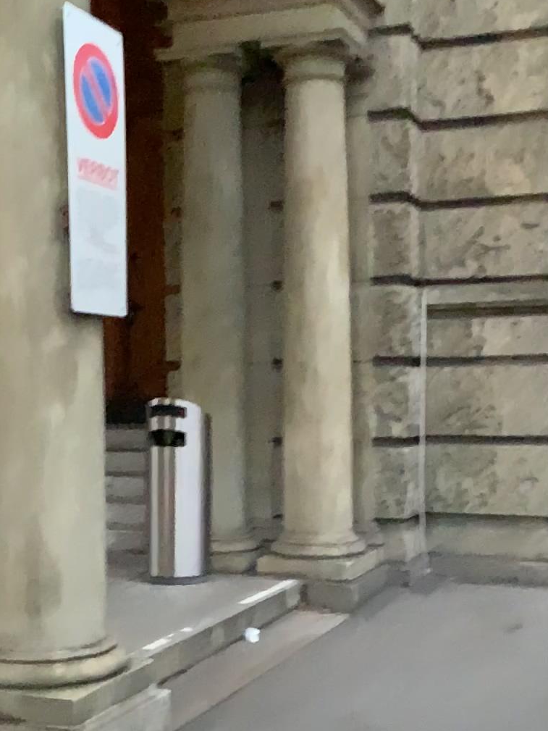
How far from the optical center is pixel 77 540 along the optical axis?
3915mm

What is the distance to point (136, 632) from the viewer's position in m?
4.29

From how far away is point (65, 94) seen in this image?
3.92m

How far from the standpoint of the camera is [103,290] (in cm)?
395

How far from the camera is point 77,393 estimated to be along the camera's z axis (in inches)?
154
